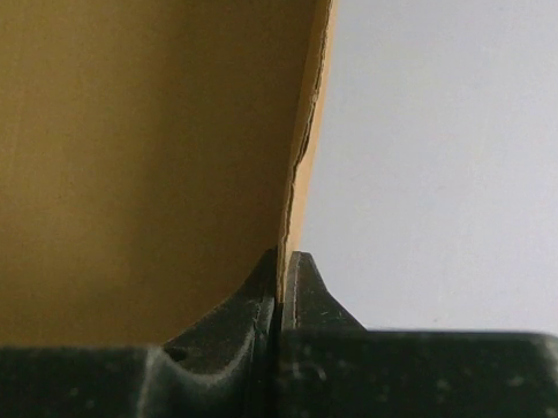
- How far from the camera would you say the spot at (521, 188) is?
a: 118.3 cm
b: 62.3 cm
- b
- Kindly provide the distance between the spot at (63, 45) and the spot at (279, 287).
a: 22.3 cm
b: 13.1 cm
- b
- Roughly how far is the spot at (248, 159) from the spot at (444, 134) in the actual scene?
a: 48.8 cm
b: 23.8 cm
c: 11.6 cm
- a
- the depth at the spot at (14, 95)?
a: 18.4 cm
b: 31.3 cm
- a
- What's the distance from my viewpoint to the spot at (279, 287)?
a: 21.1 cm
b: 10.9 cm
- b
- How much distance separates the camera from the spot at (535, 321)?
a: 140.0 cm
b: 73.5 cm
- b
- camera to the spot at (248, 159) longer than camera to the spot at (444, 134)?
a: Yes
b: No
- b
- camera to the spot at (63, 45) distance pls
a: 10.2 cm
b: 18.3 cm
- b
